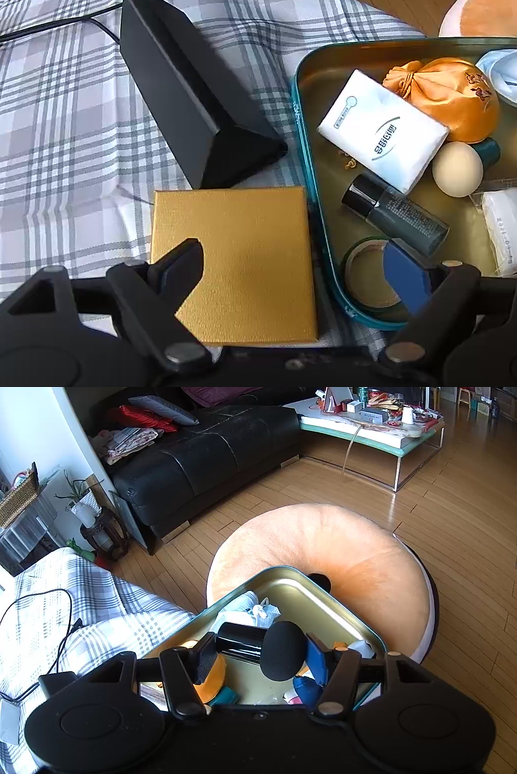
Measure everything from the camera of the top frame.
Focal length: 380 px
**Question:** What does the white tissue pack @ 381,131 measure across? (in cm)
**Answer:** 4.9

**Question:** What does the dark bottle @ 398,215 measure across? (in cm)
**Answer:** 2.5

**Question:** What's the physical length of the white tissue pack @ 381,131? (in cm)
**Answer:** 7.3

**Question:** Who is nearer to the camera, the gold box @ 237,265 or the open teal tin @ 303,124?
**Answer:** gold box

